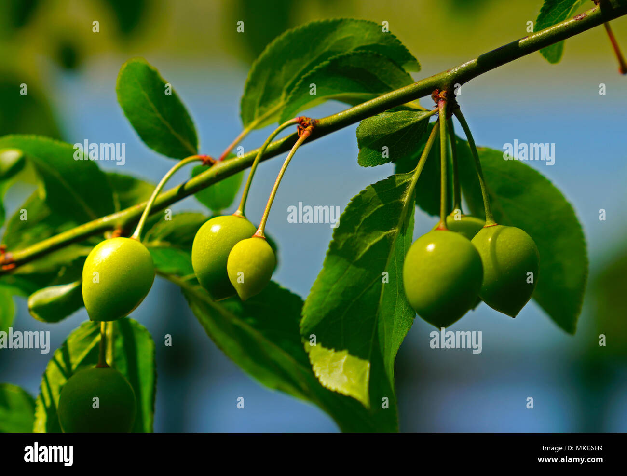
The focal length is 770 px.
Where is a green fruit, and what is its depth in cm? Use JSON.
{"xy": [441, 277], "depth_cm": 15.3}
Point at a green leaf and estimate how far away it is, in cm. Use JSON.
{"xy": [364, 296], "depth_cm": 17.5}
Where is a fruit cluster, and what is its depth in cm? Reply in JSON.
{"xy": [470, 270], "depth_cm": 15.4}
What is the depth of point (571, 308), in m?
0.211
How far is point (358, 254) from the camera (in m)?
0.176
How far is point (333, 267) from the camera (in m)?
0.176
